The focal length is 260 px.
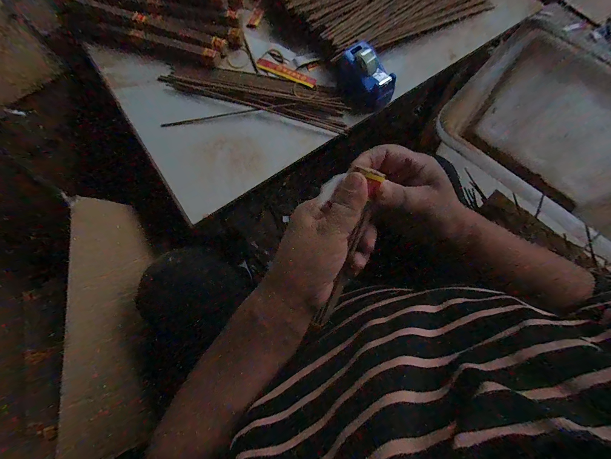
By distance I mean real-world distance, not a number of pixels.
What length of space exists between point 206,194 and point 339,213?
30.8 cm

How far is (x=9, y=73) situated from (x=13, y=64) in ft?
0.079

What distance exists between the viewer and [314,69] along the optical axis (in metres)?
0.471

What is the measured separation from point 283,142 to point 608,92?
0.803m

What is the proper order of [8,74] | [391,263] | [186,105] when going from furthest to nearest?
[8,74] > [186,105] > [391,263]

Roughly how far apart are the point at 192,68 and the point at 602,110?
0.964 metres

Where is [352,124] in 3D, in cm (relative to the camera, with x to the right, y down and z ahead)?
(8.0, -18.1, 45.0)

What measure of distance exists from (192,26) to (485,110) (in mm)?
846

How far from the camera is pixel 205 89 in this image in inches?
18.46

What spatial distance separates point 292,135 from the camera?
44.0cm

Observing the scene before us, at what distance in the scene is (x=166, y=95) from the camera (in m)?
0.472

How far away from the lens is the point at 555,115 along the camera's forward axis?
0.729 meters

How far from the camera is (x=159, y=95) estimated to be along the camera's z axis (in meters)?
0.472

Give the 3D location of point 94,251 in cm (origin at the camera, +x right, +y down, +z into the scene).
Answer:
(-33.7, 3.5, 41.8)

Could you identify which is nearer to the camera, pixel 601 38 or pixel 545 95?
pixel 545 95

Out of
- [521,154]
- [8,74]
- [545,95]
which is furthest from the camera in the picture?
[521,154]

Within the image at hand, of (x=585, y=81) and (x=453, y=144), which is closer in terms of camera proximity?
(x=453, y=144)

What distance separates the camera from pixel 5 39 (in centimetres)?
55.5

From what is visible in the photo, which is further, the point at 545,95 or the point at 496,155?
the point at 496,155

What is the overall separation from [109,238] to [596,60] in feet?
3.590

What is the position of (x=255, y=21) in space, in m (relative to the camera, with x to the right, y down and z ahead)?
(-0.096, -0.401, 0.505)

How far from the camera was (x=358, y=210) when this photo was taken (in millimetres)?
192

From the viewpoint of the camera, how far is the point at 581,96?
66.7 centimetres
